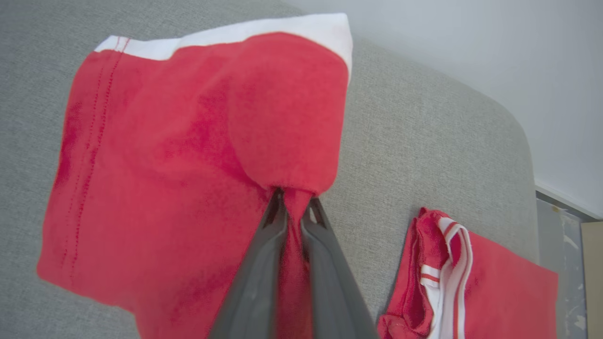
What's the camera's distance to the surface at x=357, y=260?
194 millimetres, roughly.
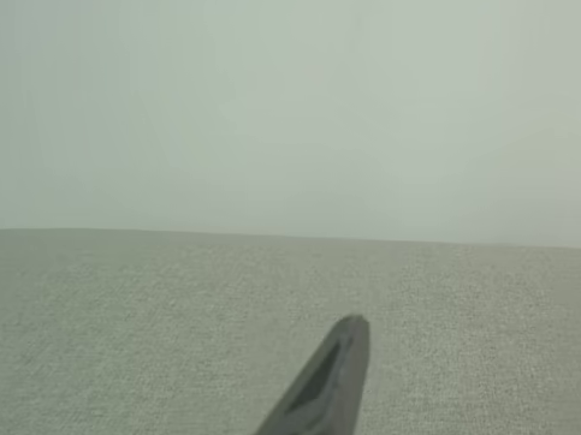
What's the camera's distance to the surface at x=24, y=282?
386 millimetres, roughly.
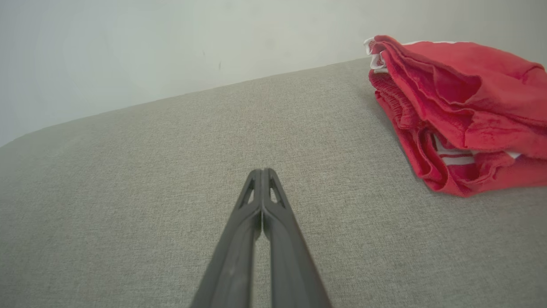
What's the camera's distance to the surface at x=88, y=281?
166 millimetres, roughly.
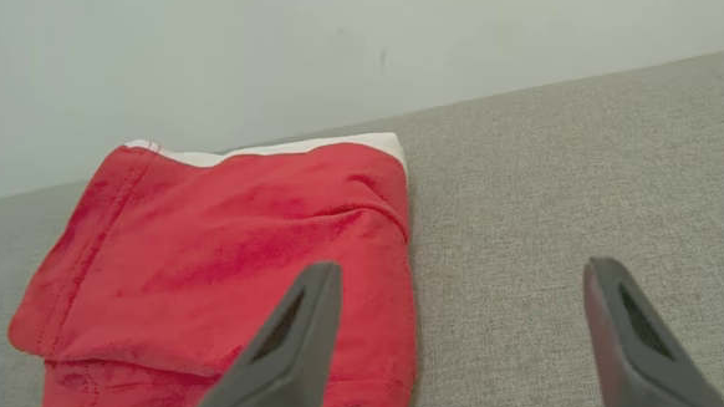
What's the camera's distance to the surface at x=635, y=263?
245 millimetres, roughly.
